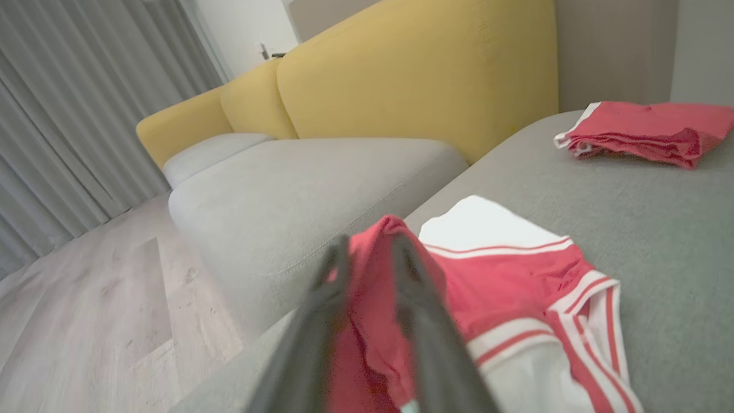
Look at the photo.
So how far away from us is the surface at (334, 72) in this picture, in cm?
approximately 104.0 cm
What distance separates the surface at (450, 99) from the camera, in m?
approximately 0.725 m
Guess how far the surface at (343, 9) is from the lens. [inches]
approximately 51.8 in
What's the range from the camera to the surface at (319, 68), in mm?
approximately 1107 mm
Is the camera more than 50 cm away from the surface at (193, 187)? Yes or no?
yes
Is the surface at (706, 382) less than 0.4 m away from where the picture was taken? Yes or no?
yes
